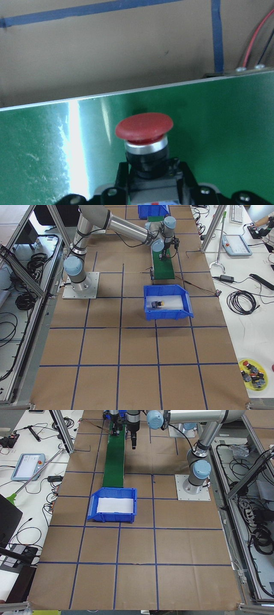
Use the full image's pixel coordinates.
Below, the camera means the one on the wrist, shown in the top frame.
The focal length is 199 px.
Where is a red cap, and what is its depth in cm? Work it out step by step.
Location: (144, 125)
Edges: (115, 133), (173, 124)
Size in pixels = sqrt((173 - 115)^2 + (133 - 124)^2) = 59 px
Actual size ≈ 4.3 cm
Depth = focal length * actual size / size in pixels = 199 * 4.3 / 59 = 14.5 cm
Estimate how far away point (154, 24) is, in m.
0.219
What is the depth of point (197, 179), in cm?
16.9
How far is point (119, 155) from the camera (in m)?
0.170
